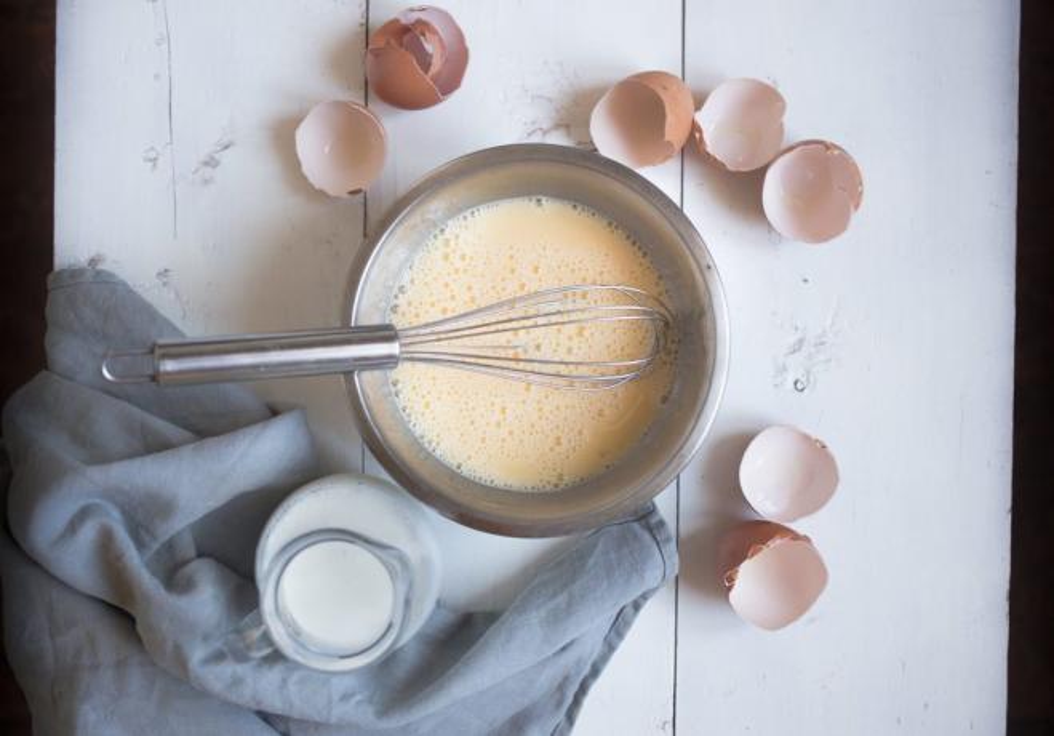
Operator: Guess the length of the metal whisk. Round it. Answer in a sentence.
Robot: I'd say 25 centimeters.
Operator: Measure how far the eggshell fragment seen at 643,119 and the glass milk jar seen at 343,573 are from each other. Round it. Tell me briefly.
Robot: 25 centimeters or so.
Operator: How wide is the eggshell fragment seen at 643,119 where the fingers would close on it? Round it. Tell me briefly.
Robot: 4 centimeters wide.
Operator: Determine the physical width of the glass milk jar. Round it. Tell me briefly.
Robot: About 8 centimeters.
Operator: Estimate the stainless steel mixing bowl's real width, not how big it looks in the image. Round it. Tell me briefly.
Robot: Around 17 centimeters, I'd say.
